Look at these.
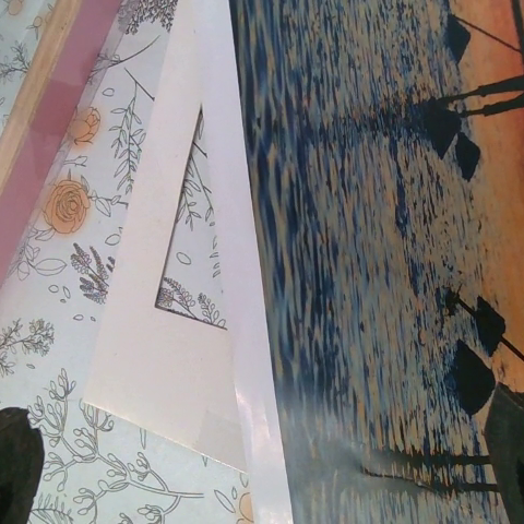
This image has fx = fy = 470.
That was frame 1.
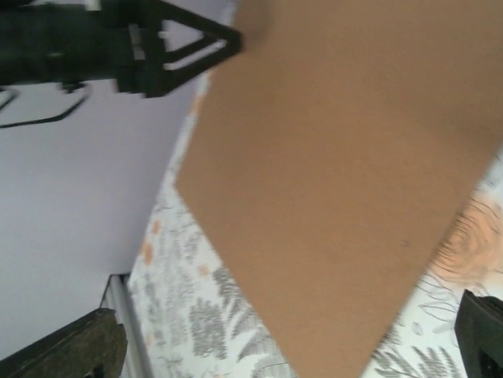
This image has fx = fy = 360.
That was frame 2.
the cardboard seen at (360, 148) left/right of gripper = right
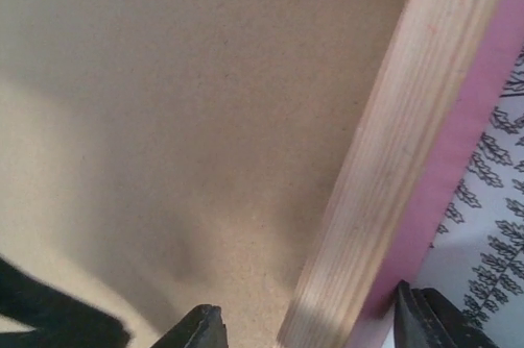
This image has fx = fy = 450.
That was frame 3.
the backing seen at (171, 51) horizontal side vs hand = left
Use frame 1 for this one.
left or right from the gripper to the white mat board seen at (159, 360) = left
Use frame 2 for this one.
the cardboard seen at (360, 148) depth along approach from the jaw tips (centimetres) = 13.4
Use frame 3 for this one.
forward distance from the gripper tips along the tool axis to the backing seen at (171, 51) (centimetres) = 7.2
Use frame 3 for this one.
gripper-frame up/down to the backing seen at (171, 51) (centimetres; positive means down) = -4.4
